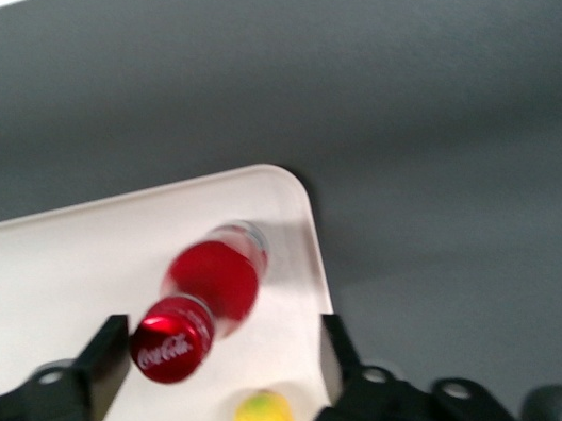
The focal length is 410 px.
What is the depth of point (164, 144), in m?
0.320
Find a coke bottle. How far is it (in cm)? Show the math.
Pixel: (211, 283)
Edge pixels: (168, 268), (231, 331)
Apparent span = sqrt((231 - 168)**2 + (331 - 268)**2) = 89 px
Real span ~ 4.2 cm
Distance = focal length * real span / apparent span = 410 * 4.2 / 89 = 19.3 cm
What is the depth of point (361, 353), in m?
0.314
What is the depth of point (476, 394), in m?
0.092
